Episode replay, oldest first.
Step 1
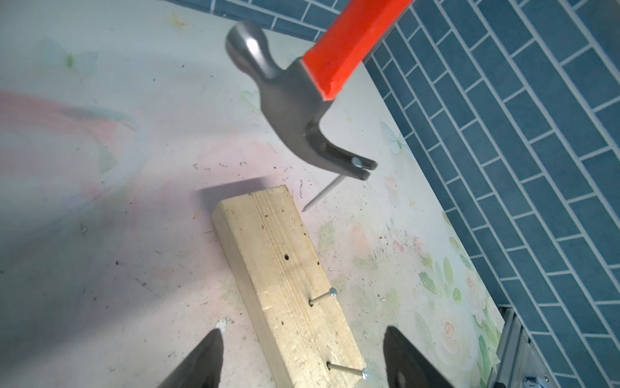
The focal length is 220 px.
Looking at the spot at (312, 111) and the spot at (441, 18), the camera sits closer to the spot at (312, 111).
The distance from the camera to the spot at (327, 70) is 10.5 centimetres.
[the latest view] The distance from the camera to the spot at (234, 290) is 21.7 centimetres.
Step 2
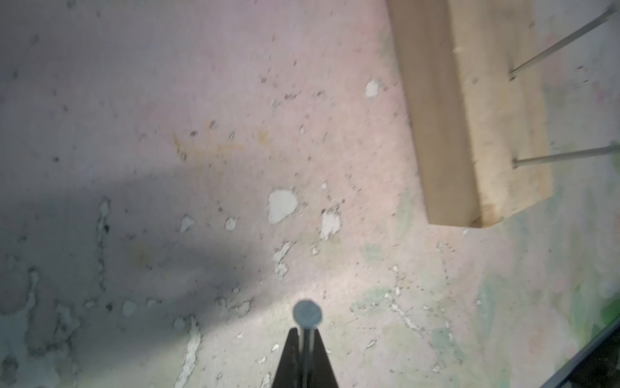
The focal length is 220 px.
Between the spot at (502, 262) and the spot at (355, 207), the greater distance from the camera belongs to the spot at (502, 262).
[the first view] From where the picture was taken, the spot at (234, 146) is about 27.2 centimetres away.
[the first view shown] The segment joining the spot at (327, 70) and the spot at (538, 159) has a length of 55.7 centimetres.
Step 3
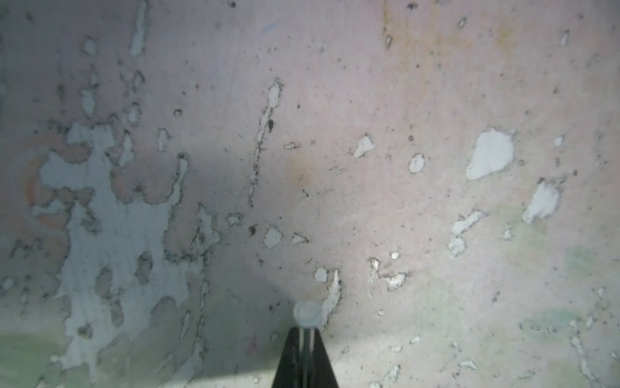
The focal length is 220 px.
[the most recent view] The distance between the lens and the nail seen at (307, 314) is 9.1 centimetres.
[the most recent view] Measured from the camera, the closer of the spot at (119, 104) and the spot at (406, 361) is the spot at (119, 104).
